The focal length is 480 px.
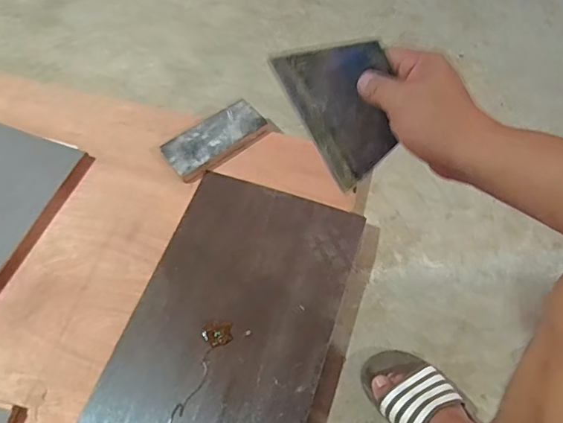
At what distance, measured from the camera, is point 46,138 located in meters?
0.94

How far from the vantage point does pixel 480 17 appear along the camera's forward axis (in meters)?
1.24

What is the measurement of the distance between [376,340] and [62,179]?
0.64 m

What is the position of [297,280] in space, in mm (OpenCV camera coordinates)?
(28, 114, 787)

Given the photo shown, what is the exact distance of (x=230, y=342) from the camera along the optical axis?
743 millimetres

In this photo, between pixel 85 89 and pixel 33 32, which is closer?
pixel 85 89

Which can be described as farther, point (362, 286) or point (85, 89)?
point (85, 89)

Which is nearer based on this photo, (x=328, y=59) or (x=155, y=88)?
(x=328, y=59)

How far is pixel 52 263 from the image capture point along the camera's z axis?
830 mm

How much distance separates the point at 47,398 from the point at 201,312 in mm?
247

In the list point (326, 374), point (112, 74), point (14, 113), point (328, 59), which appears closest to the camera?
point (328, 59)

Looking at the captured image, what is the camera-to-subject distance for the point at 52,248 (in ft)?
2.77

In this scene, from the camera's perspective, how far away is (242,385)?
2.349 ft

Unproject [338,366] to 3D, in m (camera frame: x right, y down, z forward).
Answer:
(0.092, 0.249, 0.765)

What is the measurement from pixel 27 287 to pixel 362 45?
0.69 meters

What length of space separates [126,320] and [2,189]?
0.35 m

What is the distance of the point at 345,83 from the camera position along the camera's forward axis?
0.41 metres

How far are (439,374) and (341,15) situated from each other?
887 mm

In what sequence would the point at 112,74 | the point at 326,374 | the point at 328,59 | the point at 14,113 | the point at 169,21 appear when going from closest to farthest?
the point at 328,59, the point at 326,374, the point at 14,113, the point at 112,74, the point at 169,21

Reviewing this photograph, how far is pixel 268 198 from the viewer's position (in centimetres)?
87.3

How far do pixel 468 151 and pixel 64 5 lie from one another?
3.912 ft

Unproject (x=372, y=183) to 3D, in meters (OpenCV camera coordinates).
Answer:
(0.179, -0.055, 0.928)

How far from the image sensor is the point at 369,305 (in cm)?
81.5
